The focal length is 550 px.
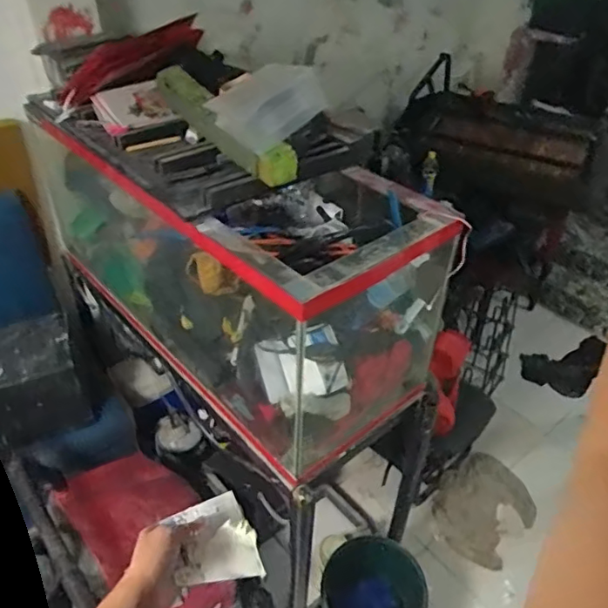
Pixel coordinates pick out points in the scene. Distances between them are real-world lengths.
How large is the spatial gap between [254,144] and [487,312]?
1784 millimetres

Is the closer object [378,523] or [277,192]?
[277,192]

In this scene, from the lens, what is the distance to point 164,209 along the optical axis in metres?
1.184

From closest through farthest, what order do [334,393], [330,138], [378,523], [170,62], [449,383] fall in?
[334,393]
[330,138]
[170,62]
[449,383]
[378,523]

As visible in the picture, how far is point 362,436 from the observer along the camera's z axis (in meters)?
1.365

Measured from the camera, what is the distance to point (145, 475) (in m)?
1.921

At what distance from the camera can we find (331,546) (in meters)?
1.947

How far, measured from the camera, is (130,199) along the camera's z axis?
1429 mm

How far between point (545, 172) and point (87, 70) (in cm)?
206.1

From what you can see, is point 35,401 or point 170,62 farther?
point 35,401

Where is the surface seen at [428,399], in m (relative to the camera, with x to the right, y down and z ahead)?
(0.348, 0.267, 1.532)

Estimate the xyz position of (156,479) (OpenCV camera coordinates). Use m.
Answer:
(-0.522, 0.620, 1.933)

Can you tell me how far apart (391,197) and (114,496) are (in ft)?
4.438

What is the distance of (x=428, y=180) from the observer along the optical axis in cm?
254.6

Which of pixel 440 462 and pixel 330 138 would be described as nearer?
pixel 330 138

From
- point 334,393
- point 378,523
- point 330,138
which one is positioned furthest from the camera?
point 378,523

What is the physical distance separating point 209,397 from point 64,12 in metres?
1.455

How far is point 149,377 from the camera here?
2.375 metres

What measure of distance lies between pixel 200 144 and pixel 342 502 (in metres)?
1.582

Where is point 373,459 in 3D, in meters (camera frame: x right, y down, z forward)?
(0.310, 0.697, 2.450)

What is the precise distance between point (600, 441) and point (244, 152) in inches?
43.77

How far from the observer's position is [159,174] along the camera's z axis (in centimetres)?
133.4

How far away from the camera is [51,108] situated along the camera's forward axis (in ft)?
5.738
